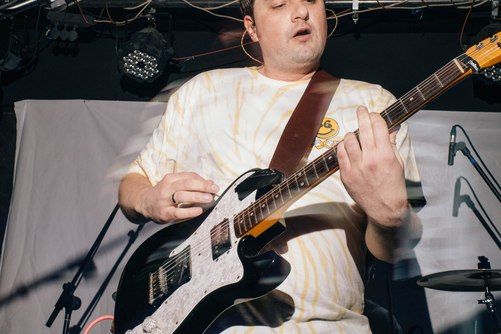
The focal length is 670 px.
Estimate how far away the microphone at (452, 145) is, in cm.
246.0
